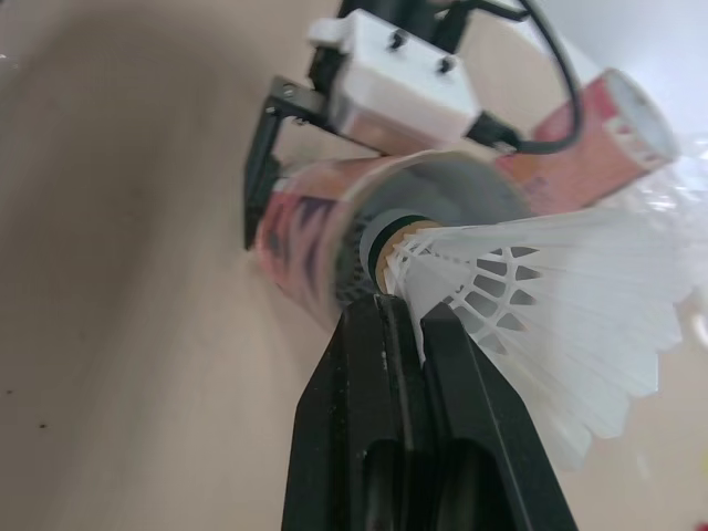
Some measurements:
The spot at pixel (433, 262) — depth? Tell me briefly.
From the lens, the spot at pixel (433, 262) is about 10.4 centimeters away.
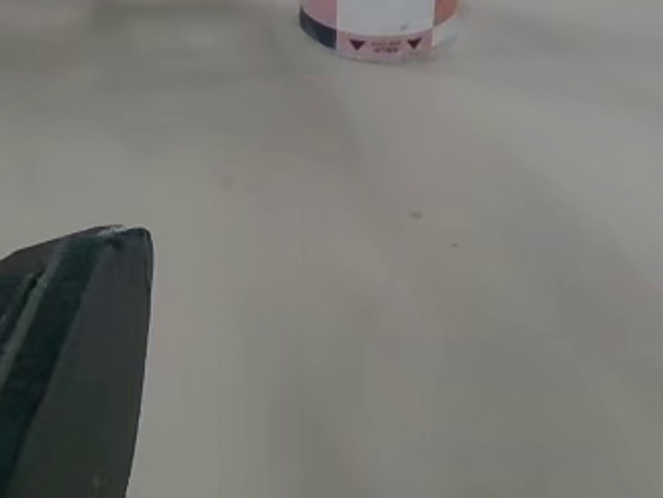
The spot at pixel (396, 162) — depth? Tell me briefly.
From the lens, the spot at pixel (396, 162) is about 26.2 centimeters away.
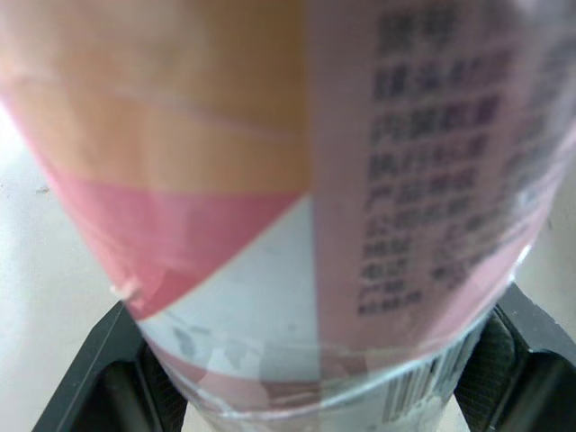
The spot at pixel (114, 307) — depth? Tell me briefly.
From the lens, the spot at pixel (114, 307) is about 7.1 centimeters away.
